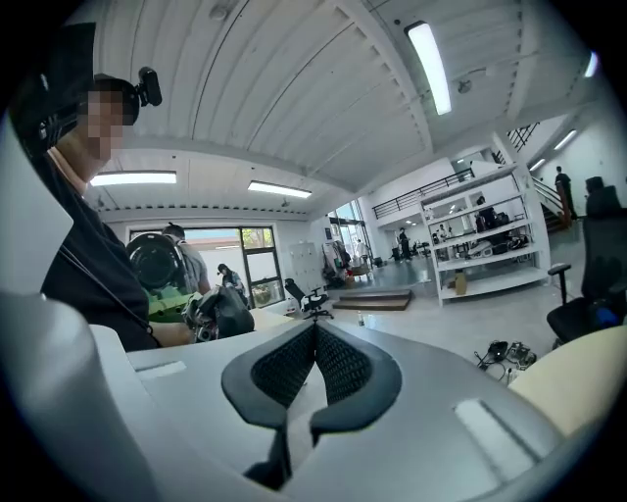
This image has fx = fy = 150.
The camera's distance to the spot at pixel (x=245, y=207) is greater than its distance to the spot at pixel (x=450, y=284) by 1.3 metres.
Measured from the camera, the farther of the spot at pixel (x=208, y=202) and the spot at pixel (x=377, y=289) is the spot at pixel (x=377, y=289).
The camera sees the spot at pixel (x=341, y=212) at a depth of 5.8 metres.
The camera's distance to the spot at pixel (x=338, y=219) is greater than its distance to the spot at pixel (x=437, y=310) by 3.8 metres.
Straight-line distance, the spot at pixel (x=437, y=310) to the spot at pixel (x=450, y=284): 0.6 metres.
